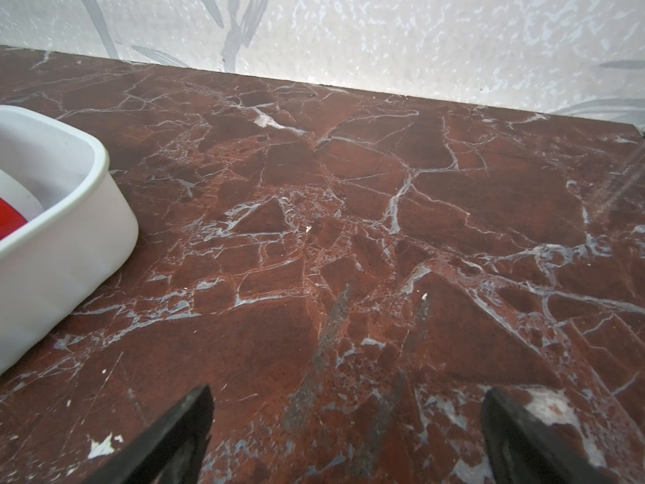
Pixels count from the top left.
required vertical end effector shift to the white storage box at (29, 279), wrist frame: up 1.0 cm
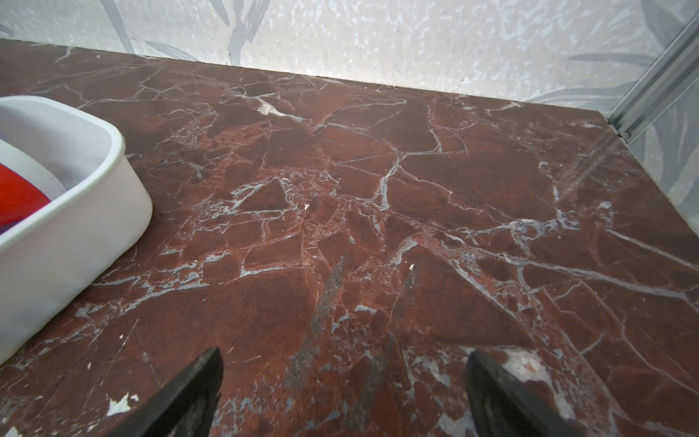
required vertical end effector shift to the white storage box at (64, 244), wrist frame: up 1.2 cm
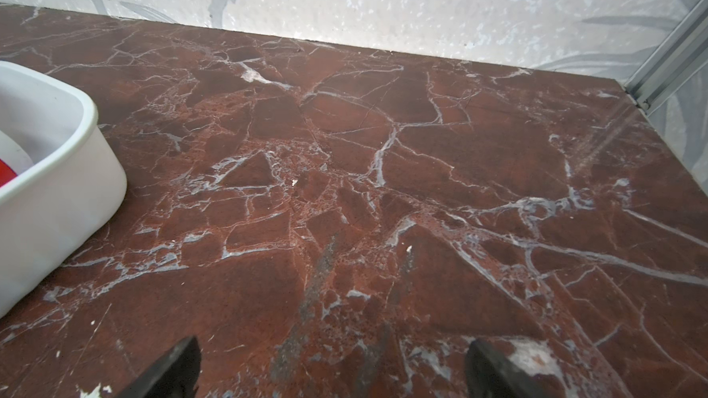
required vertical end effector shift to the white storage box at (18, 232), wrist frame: up 1.0 cm
